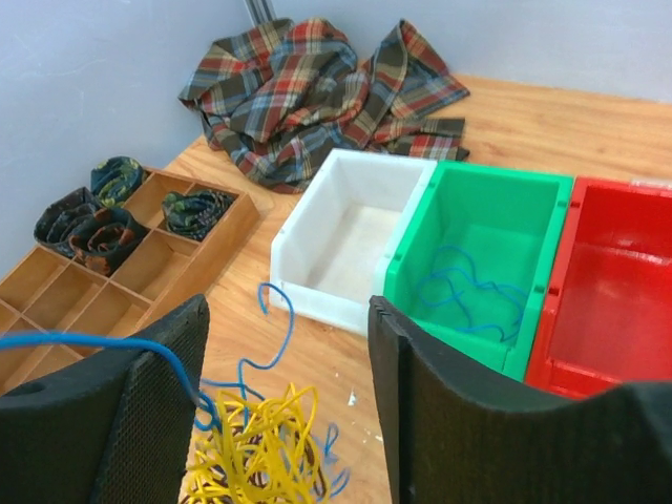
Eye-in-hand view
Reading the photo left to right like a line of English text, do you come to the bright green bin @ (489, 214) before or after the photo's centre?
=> After.
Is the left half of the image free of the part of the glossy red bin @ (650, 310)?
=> Yes.
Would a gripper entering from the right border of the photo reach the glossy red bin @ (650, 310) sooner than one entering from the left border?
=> Yes.
